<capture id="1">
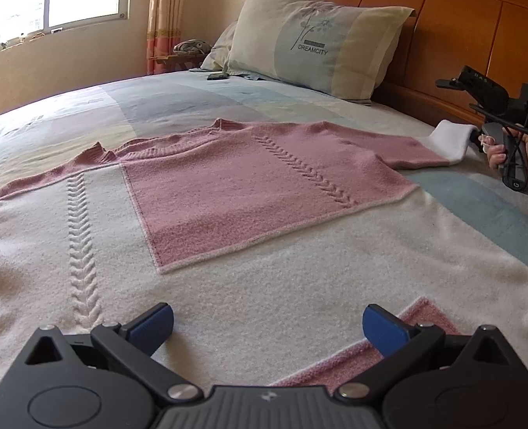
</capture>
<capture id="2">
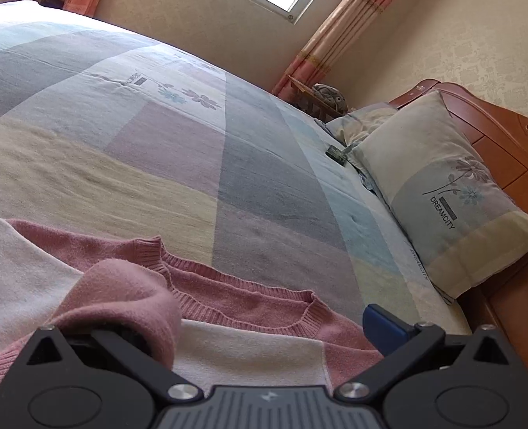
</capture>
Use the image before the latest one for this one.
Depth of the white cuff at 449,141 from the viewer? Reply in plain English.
Judging by eye, the white cuff at 449,141 is 45.5 cm from the camera.
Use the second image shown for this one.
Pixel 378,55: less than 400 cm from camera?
Yes
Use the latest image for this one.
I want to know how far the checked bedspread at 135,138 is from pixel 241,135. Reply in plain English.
The segment joining the checked bedspread at 135,138 and pixel 241,135 has a length of 28.2 cm.
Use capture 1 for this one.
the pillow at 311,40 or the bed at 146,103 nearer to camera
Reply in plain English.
Of the pillow at 311,40 and the bed at 146,103, the one in front from the camera's view is the bed.
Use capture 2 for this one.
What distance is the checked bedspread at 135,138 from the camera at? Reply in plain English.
The picture puts the checked bedspread at 135,138 at a depth of 39.8 cm.
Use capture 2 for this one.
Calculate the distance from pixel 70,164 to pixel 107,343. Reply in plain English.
Going straight from pixel 70,164 to pixel 107,343 covers 29.5 cm.
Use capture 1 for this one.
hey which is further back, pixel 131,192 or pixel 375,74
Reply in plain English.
Seen from the camera, of pixel 131,192 and pixel 375,74 the further one is pixel 375,74.
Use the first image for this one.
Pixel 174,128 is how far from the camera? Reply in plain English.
From where the picture was taken, pixel 174,128 is about 43.1 cm away.
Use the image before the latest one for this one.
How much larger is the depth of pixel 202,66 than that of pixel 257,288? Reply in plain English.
Taking pixel 257,288 as the reference, pixel 202,66 is farther away by 124.4 cm.
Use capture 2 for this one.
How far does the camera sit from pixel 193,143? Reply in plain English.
The depth of pixel 193,143 is 48.3 cm.
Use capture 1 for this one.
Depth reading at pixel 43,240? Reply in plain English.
From the lens, pixel 43,240 is about 19.5 cm away.
